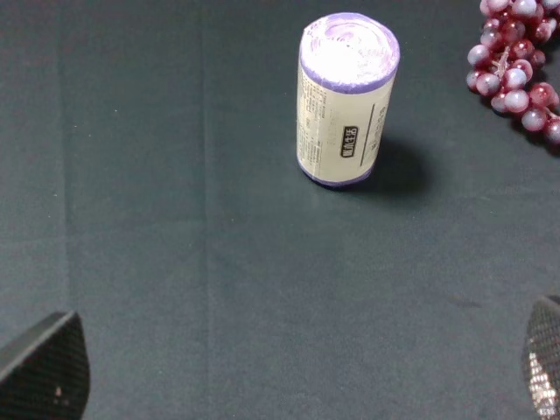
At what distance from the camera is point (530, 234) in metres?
0.404

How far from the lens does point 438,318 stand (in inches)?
14.61

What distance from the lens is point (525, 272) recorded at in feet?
1.275

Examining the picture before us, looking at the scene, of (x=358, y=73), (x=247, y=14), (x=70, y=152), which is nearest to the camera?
(x=358, y=73)

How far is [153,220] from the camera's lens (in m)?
0.413

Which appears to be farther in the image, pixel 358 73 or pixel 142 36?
pixel 142 36

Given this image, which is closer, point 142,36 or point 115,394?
point 115,394

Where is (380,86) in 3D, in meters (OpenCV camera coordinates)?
(0.064, -0.077, 0.337)

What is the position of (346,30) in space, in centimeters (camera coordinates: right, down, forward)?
(4.4, -11.6, 35.0)

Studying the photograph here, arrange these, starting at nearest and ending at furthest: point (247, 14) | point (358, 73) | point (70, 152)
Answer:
point (358, 73) < point (70, 152) < point (247, 14)

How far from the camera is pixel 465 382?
1.142 feet

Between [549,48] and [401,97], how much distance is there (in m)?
0.154

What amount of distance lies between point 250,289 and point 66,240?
0.145m

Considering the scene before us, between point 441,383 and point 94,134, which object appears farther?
point 94,134

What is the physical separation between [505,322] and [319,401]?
139mm

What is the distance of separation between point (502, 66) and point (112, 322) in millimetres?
380

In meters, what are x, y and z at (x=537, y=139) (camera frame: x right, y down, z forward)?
(0.217, -0.057, 0.451)

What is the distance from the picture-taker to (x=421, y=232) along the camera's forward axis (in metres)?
0.406

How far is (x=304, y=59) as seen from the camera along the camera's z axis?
13.47 inches

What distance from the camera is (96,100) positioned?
477 millimetres

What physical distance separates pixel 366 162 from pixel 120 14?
0.304 metres

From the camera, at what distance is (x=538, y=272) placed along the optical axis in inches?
15.30

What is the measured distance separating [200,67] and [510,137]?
281 mm
